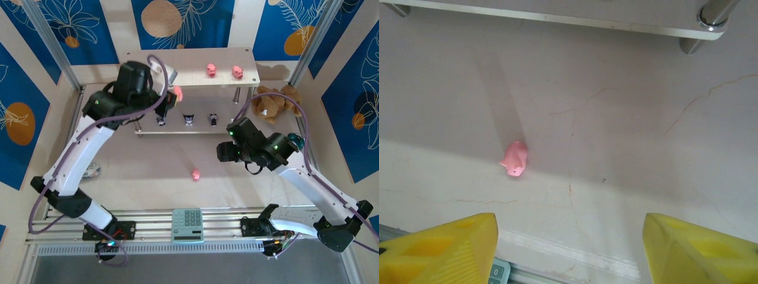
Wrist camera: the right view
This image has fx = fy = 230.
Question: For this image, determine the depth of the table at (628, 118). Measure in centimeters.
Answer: 31.7 centimeters.

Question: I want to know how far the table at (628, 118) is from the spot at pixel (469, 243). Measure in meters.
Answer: 0.278 meters.

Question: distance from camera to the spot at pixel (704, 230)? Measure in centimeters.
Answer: 7.4 centimeters.

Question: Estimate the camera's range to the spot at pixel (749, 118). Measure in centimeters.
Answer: 29.3 centimeters.

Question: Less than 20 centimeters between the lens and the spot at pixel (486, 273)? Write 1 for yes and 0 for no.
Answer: 1

